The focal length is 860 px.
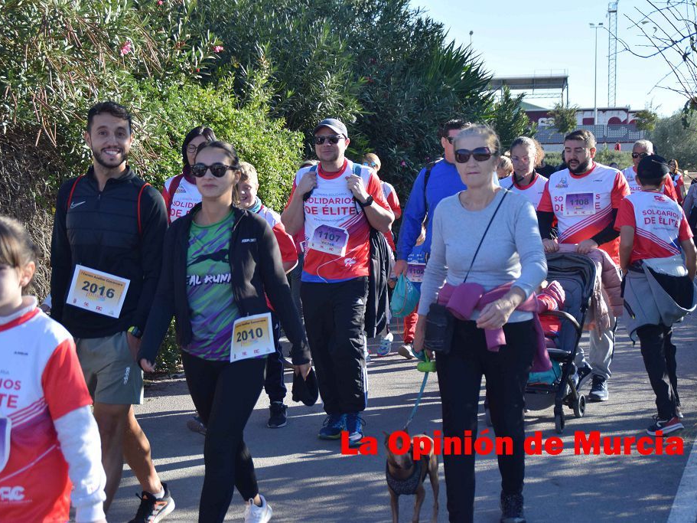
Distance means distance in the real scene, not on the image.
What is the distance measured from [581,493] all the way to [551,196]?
304 cm

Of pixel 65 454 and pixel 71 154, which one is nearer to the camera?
pixel 65 454

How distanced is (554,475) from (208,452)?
249 cm

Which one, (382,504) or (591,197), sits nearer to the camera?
(382,504)

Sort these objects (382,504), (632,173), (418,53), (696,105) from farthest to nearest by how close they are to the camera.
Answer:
(418,53) → (632,173) → (696,105) → (382,504)

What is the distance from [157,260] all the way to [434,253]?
146cm

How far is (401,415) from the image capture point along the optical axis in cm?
697

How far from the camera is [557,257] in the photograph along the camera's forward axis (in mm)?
6870

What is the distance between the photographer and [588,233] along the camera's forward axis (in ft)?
23.7

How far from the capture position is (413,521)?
14.8ft

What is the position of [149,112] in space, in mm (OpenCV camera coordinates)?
(-1846, -1378, 8022)

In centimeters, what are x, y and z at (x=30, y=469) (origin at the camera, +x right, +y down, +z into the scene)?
(-103, 67, 280)

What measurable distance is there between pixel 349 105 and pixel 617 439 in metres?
9.37

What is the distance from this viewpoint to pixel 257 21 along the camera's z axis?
1386 cm

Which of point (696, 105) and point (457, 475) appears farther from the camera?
point (696, 105)

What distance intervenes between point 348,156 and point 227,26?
289 cm

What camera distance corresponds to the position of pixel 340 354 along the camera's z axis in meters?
6.25

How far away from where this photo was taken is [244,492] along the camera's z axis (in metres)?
4.51

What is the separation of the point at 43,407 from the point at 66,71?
5.14 meters

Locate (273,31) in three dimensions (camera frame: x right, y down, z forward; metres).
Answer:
(-1.21, -3.71, 13.88)

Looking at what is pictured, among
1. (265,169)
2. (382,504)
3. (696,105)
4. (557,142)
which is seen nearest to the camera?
(382,504)

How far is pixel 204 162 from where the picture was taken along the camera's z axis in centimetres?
426

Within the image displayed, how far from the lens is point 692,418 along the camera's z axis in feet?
21.9
